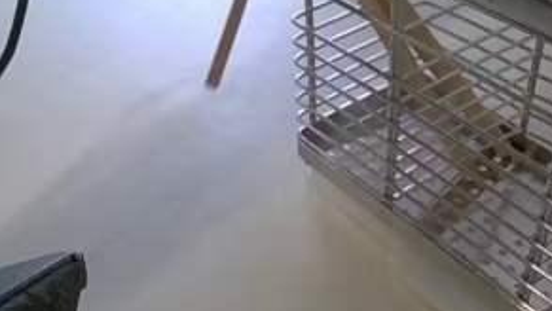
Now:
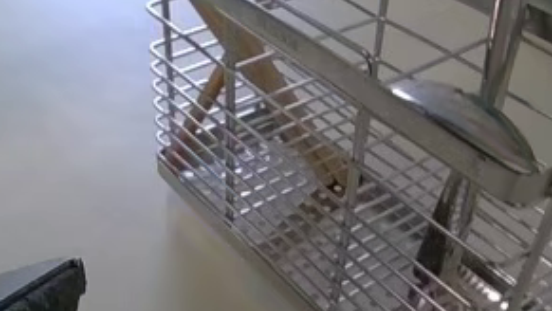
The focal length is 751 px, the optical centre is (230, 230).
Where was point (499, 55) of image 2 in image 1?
out of view
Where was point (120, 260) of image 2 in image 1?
[264, 248]
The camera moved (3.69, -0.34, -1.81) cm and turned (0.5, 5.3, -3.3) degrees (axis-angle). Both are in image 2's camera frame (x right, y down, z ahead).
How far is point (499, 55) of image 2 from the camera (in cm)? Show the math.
In image 1: out of view, so can't triangulate
Depth by eye ~ 23.5 cm
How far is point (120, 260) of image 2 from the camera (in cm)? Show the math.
In image 1: (264, 248)
Lens distortion: small
Without the rotation = (264, 248) rotated by (-0.5, -5.3, 3.3) degrees = (193, 254)
Shift in x = 193 - 120 = 73 px
Pixels from centre = 193 - 230 = -37 px
Depth = (focal length * move right - pixels from centre * move ahead) / shift = (751 * 3.69 - (-37) * (-1.81)) / 73 = (2771.19 - 66.97) / 73 = 2704.22 / 73 = 37.0 cm
